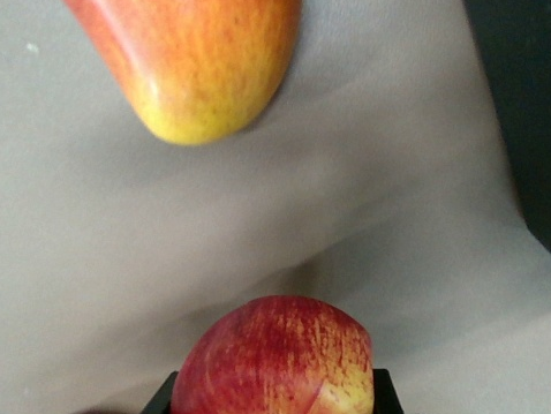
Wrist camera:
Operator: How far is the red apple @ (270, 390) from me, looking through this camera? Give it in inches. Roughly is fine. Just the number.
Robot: 5
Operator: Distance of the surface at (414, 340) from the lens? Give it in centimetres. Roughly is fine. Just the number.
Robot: 20
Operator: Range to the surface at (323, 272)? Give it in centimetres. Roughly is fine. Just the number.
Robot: 18
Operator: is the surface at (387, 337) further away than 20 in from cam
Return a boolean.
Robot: False
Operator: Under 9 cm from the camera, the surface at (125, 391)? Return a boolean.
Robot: False
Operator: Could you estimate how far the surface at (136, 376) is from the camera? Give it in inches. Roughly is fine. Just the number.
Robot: 8
